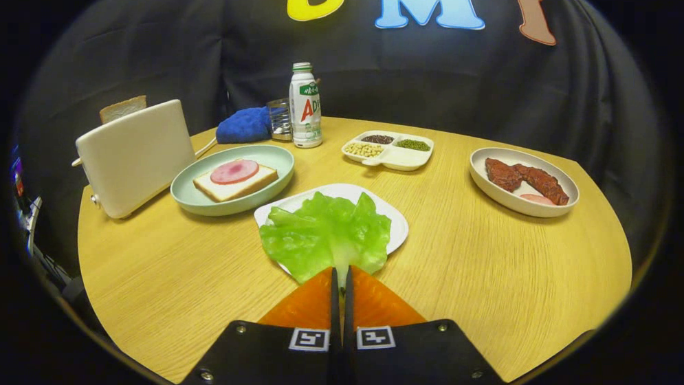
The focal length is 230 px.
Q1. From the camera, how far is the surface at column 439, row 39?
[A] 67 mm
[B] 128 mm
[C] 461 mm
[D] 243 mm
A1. [C] 461 mm

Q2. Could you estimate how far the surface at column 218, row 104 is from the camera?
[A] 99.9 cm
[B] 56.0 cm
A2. [A] 99.9 cm

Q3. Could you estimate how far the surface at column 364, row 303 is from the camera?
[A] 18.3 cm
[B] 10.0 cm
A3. [B] 10.0 cm

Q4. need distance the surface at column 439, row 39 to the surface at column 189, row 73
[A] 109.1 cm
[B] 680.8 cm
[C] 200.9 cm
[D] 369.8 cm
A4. [A] 109.1 cm

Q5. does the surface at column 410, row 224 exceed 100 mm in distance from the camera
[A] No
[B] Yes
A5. [B] Yes

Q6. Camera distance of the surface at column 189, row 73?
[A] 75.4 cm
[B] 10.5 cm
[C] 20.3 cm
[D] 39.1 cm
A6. [A] 75.4 cm

